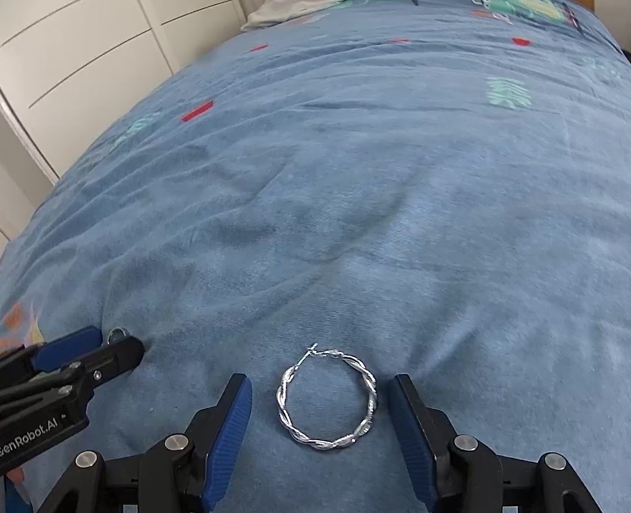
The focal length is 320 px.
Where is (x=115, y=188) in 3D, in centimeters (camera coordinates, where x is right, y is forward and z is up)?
(-20.2, 27.5, 7.6)

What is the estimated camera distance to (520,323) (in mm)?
103

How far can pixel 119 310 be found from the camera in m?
0.171

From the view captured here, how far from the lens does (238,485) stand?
0.095 meters

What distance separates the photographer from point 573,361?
87 mm

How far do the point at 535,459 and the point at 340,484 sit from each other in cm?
6.9

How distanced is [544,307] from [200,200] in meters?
0.212

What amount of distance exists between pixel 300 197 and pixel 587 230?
164 millimetres

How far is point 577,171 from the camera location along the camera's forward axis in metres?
0.152

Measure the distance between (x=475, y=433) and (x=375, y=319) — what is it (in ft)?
0.192

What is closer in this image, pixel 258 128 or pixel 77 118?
pixel 258 128

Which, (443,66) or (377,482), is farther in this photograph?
(443,66)

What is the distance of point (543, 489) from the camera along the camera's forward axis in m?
0.043

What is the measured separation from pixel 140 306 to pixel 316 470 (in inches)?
5.38

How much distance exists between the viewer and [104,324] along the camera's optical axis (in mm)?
169

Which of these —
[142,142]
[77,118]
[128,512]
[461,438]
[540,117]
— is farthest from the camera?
[77,118]

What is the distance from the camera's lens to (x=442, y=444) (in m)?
0.066

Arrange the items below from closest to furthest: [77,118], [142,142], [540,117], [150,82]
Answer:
[540,117], [142,142], [77,118], [150,82]

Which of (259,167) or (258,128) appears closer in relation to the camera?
(259,167)

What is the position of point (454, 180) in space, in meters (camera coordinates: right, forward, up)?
(0.076, 0.162, 0.044)

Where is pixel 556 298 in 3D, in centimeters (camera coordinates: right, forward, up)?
(10.2, 10.5, -1.4)

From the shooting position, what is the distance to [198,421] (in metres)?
0.077

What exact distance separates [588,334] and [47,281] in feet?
1.309
